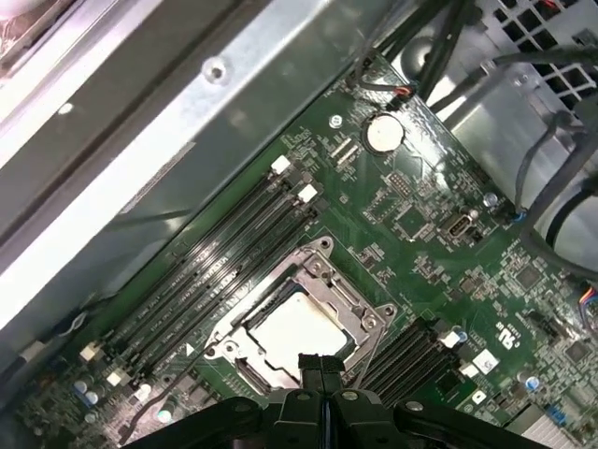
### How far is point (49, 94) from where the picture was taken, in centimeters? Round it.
23 centimeters

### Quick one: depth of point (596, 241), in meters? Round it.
0.24 meters

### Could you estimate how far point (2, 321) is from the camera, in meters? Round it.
0.07 meters

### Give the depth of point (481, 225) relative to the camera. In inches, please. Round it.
9 inches

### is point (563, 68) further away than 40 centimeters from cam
no

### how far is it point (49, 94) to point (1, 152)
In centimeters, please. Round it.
5 centimeters

